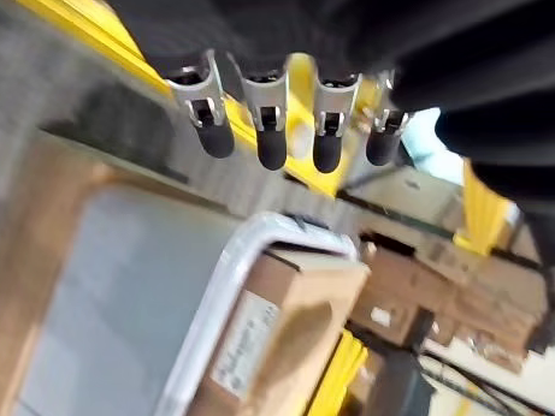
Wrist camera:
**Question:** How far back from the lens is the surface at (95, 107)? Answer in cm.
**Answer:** 72.9 cm

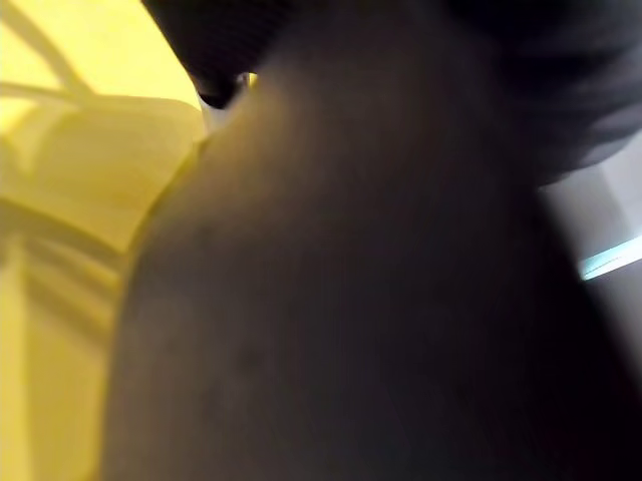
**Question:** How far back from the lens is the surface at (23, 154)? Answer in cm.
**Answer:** 6.6 cm

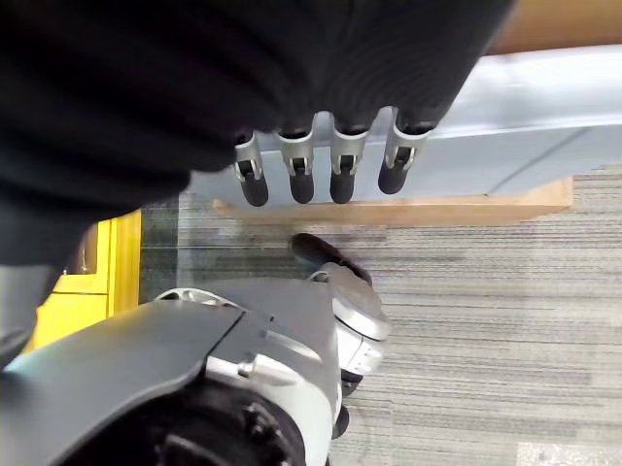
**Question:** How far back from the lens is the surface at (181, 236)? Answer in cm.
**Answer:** 66.4 cm

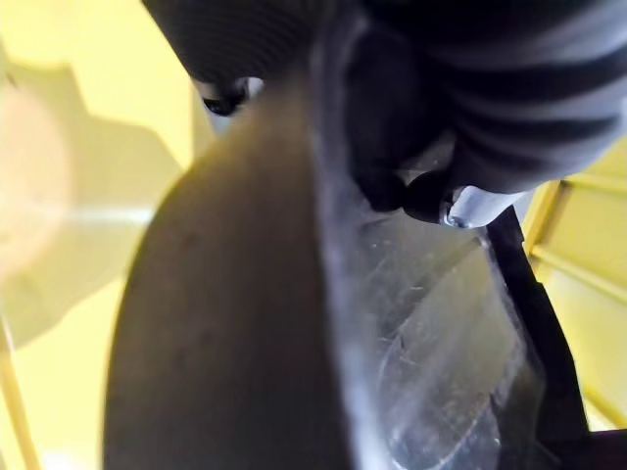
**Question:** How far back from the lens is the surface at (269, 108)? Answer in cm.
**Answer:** 6.4 cm

